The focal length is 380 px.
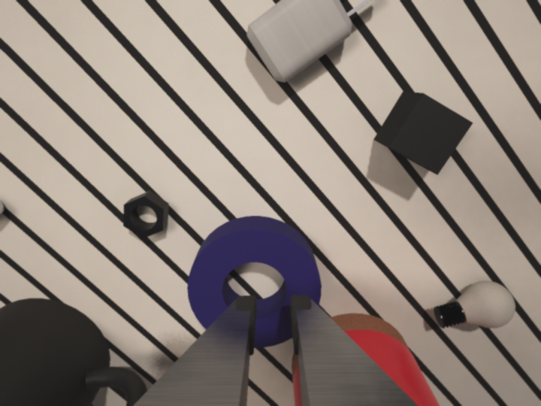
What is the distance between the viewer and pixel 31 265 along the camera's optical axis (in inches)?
8.03

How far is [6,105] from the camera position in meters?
0.179

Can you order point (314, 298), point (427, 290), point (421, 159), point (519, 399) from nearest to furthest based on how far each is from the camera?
point (421, 159), point (314, 298), point (427, 290), point (519, 399)

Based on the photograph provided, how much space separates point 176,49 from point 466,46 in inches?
5.18

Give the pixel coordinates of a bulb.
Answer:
(479,307)

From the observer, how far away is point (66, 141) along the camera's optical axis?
0.605ft

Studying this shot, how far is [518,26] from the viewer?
6.74 inches

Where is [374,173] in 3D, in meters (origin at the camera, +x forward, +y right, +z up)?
(0.191, 0.052, 0.015)

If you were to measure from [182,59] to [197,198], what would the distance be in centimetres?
6.6

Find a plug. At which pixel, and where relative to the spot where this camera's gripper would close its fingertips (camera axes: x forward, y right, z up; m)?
(299, 34), offset (-0.006, 0.011, 0.111)

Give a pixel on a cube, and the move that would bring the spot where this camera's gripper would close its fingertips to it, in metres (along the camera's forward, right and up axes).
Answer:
(423, 130), offset (-0.002, 0.063, 0.073)

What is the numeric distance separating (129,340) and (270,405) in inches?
3.69

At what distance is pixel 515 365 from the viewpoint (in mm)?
226

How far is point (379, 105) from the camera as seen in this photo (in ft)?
0.593

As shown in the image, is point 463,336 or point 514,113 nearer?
point 514,113

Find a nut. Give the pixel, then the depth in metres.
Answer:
(139,223), 0.192 metres

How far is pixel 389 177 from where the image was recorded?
0.191m

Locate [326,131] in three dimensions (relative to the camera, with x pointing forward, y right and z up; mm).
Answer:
(184, 27, 35)

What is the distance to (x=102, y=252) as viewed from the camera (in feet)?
0.663

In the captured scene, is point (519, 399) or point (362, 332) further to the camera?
point (519, 399)

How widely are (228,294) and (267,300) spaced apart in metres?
0.023
